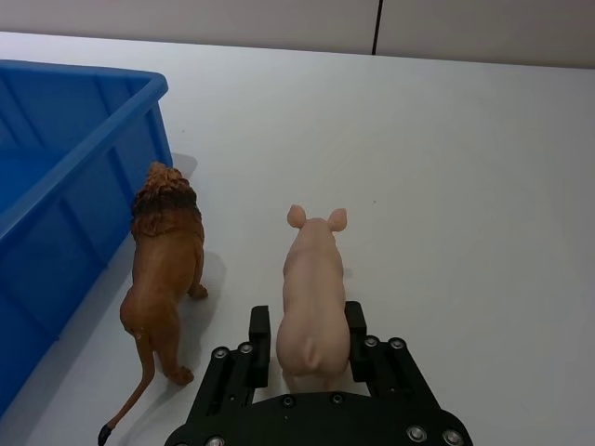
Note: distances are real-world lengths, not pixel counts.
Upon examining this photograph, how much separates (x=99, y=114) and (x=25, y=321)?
16.6cm

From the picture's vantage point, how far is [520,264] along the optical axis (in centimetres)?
22.7

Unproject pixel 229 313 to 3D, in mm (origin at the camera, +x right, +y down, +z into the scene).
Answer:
(-37, 50, 203)

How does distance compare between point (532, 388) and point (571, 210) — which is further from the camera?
point (571, 210)

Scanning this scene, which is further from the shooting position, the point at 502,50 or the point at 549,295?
the point at 502,50

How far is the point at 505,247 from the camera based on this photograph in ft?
0.78

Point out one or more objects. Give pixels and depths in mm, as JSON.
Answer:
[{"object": "brown lion figurine", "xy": [163, 269], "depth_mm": 159}, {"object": "white table", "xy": [465, 186], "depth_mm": 281}, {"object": "pink pig figurine", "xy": [311, 297], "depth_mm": 153}]

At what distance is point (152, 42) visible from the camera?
0.49m

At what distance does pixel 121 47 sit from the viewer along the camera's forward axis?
0.47 metres

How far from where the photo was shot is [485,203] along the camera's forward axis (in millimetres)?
267

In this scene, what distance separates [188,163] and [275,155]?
0.07 m

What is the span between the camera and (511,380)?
6.95 inches

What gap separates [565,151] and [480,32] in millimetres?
204

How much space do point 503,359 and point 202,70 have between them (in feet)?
1.35

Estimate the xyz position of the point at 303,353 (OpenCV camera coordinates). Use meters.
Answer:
(0.003, 0.050, 0.141)

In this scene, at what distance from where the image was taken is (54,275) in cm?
17.8

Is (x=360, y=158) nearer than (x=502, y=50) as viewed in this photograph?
Yes

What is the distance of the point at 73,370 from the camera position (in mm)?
177
